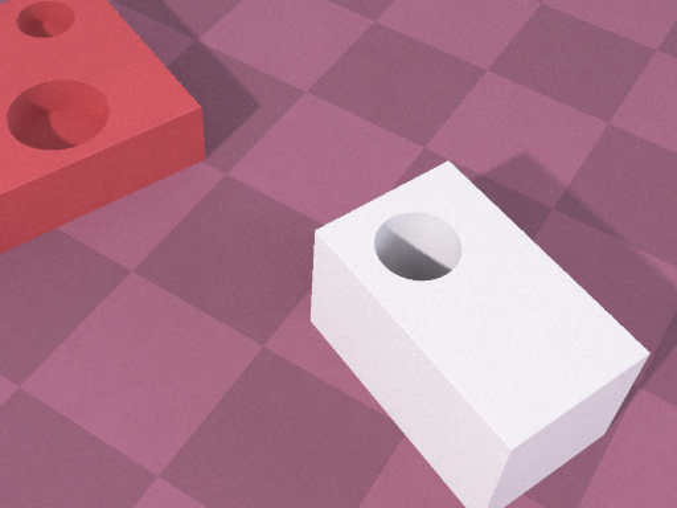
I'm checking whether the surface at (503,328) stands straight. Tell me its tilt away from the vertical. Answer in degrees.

90

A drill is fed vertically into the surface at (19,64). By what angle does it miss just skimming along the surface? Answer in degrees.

90

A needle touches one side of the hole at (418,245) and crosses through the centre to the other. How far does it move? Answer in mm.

23

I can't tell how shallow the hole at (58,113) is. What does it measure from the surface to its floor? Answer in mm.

13

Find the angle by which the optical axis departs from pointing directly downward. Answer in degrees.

38

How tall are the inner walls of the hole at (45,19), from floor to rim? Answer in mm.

9

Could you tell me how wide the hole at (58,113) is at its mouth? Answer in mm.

32

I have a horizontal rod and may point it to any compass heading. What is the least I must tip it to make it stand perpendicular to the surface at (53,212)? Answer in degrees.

0

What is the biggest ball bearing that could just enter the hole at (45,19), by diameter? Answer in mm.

20

